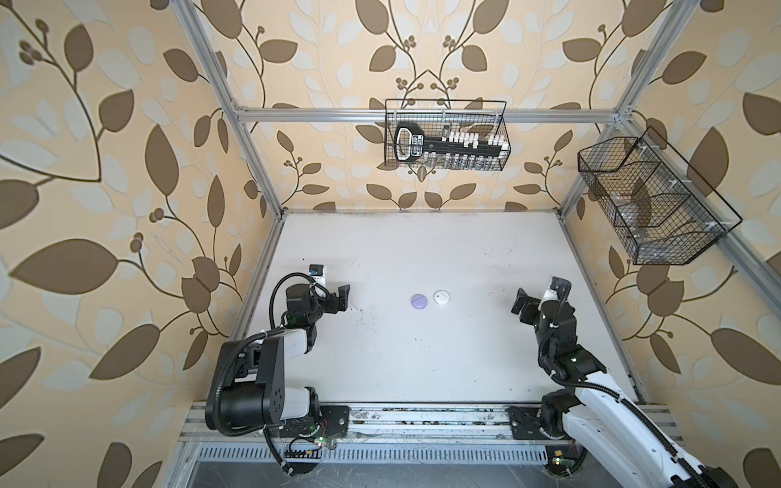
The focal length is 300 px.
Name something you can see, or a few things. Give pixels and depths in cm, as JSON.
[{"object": "aluminium frame back bar", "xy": [241, 114], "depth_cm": 93.2}, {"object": "black tool with white parts", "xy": [411, 142], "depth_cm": 84.7}]
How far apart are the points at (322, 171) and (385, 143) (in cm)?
38.4
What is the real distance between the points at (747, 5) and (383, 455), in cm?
129.1
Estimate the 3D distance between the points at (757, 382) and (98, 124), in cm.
132.7
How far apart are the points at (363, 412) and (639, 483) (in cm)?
56.7
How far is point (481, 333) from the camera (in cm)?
90.6
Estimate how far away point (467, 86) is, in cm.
87.5
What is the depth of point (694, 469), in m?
0.419
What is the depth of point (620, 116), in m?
0.909
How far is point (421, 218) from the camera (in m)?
1.217
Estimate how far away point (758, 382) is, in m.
0.576
